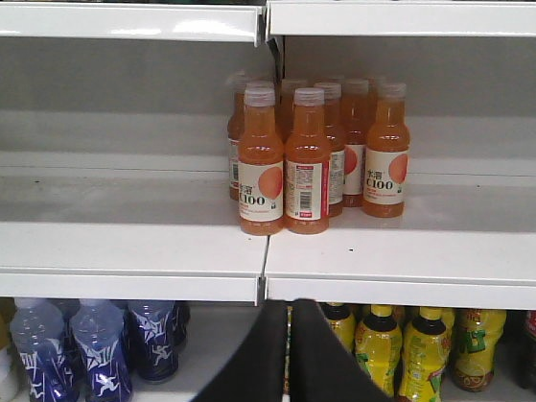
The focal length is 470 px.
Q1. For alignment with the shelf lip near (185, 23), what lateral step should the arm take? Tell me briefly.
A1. 9.3 cm to the left, more or less.

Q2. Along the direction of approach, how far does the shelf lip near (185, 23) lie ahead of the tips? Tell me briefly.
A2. Approx. 38.5 cm.

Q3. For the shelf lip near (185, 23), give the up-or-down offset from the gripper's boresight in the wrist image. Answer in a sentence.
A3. You need 7.8 cm up.

